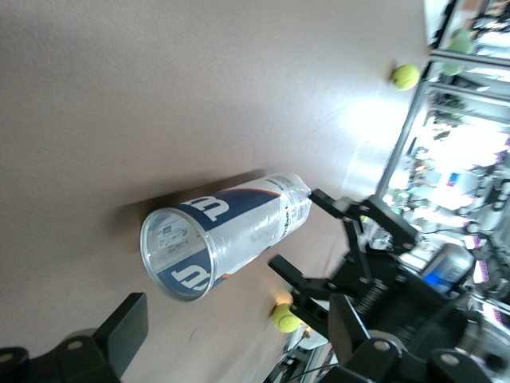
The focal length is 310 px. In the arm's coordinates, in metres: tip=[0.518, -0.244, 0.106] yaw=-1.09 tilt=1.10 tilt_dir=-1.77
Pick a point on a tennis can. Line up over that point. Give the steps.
Tennis can: at (227, 233)
Where the gripper would land: (101, 228)
Gap right in the picture ≈ 0.056 m
Gap up in the picture ≈ -0.019 m
Picture right, in the arm's axes = (cos(yaw), sin(yaw)) = (cos(-1.09), sin(-1.09)) = (0.462, -0.887)
Picture up, in the arm's axes = (-sin(yaw), cos(yaw)) = (0.887, 0.462)
Move = gap right · picture right + gap up · picture up = 0.056 · (0.462, -0.887) + (-0.019) · (0.887, 0.462) = (0.009, -0.058) m
New position = tip + move = (0.518, -0.244) + (0.009, -0.058) = (0.527, -0.302) m
Distance to move = √(0.009² + (-0.058)²) = 0.059 m
Lined up to begin with (within 0.02 m)? 0.059 ≥ 0.02, so no
